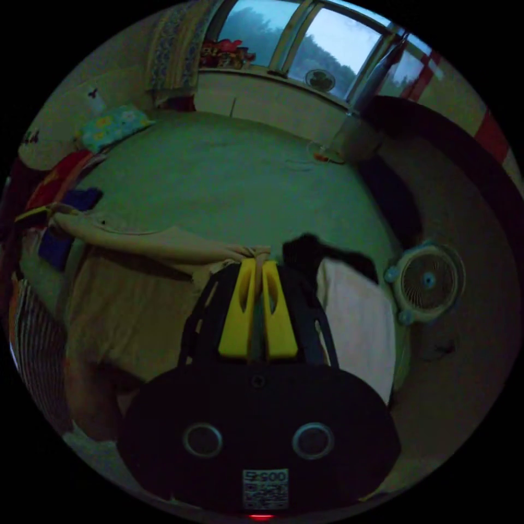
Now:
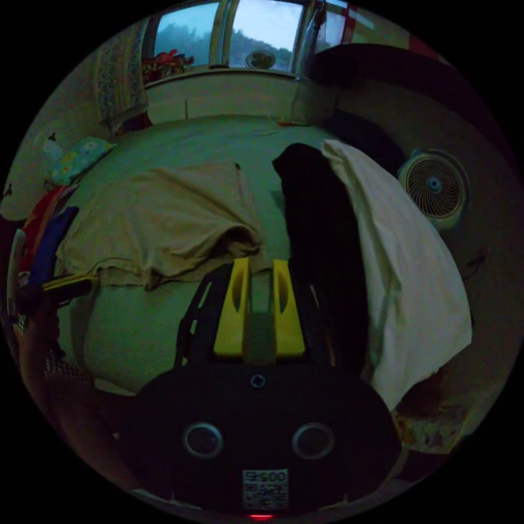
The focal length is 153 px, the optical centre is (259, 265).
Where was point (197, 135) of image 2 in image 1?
[234, 148]
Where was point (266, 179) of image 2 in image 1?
[280, 240]
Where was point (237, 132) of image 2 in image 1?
[273, 159]
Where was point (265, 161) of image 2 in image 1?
[286, 213]
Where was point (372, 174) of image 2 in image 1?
[348, 321]
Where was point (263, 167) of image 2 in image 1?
[282, 222]
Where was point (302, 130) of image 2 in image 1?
[336, 171]
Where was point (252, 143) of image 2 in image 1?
[283, 181]
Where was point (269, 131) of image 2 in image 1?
[304, 165]
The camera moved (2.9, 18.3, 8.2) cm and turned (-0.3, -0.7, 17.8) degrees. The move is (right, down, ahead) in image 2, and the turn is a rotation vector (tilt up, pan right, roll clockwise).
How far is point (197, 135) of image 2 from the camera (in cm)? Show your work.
Match in image 1: (234, 148)
Lens distortion: too large to triangulate
Depth by eye ~ 78.1 cm
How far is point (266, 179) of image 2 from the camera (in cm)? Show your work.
Match in image 1: (280, 240)
Lens distortion: too large to triangulate
Depth by eye ~ 49.3 cm
